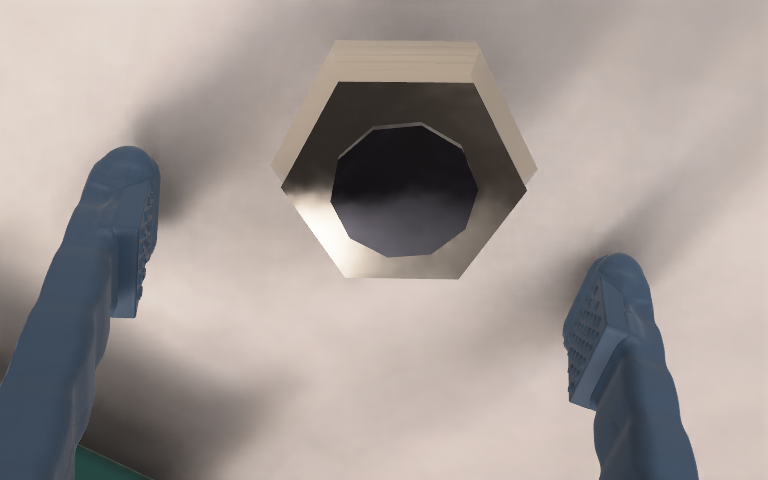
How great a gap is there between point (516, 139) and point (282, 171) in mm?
48

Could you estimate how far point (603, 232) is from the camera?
178 mm

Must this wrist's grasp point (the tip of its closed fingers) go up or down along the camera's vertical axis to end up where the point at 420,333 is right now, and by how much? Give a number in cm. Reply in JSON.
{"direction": "down", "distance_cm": 2.9}

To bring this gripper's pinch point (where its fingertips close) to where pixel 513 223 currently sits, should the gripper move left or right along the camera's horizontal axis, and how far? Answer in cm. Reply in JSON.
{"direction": "right", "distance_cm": 4.2}

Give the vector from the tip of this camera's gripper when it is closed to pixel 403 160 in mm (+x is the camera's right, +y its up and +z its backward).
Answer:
(6, 17, 68)

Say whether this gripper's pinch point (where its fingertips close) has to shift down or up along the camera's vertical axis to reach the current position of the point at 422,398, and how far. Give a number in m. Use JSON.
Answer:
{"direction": "down", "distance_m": 0.055}

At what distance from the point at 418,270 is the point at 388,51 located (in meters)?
0.044

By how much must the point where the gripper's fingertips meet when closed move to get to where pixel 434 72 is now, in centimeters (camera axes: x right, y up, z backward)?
(1.2, 3.3, 6.8)

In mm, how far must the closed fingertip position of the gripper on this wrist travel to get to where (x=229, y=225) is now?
45

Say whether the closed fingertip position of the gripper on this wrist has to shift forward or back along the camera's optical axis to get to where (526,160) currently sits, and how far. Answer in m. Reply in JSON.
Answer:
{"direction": "back", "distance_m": 0.056}

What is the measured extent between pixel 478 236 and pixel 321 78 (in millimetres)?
44

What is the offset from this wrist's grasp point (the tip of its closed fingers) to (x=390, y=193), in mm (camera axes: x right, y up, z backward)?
(4, 11, 65)

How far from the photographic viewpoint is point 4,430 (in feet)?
0.267

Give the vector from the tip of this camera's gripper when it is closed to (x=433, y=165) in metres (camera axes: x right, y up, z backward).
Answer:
(0.012, 0.016, 0.068)

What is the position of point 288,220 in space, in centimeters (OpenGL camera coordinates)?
(-2.9, 0.6, -17.9)

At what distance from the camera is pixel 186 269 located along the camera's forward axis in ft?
0.617

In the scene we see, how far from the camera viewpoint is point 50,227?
0.597 ft

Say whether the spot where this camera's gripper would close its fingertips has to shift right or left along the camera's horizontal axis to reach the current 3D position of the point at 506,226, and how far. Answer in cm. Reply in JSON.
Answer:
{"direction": "right", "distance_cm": 4.0}

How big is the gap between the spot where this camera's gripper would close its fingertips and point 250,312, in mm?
50

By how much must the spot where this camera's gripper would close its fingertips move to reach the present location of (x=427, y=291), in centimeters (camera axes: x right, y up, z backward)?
(1.7, -1.4, -1.3)
